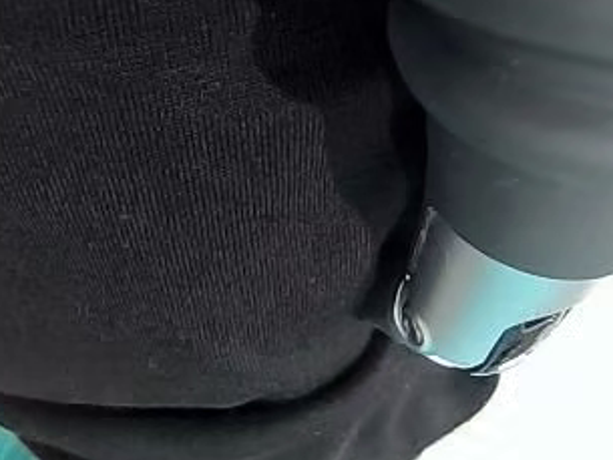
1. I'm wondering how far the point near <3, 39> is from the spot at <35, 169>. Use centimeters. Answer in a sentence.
That's roughly 1.6 centimeters.
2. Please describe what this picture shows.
The picture shows a close view of a black ribbed fabric item beside a dark, rounded object with a shiny silver and teal band, with a bright white area at the lower right.
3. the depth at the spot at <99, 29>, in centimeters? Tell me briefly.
Maybe 7.1 centimeters.
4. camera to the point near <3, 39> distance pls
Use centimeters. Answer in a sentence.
Its depth is about 7.1 centimeters.
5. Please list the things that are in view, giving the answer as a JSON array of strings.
["black ribbed fabric item", "dark rounded object with a shiny silver and teal band", "white surface"]
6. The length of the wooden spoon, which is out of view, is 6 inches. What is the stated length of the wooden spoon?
The stated length of the wooden spoon is 6 inches.
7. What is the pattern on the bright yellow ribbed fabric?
The ribbed fabric is black rather than bright yellow, and its pattern consists of fine ribbed lines.
